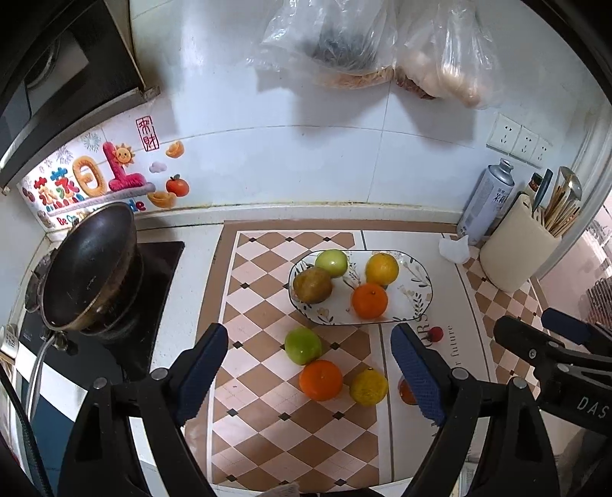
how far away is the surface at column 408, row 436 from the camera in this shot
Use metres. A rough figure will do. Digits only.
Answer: 0.27
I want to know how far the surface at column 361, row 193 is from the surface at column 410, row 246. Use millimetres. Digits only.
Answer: 167
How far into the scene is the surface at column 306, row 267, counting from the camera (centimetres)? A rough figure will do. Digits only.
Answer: 45
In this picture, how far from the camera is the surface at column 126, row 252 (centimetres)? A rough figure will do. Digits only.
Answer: 31
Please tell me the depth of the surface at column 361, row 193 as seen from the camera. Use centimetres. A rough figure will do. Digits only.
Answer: 51
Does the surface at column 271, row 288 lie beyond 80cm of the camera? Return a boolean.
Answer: False
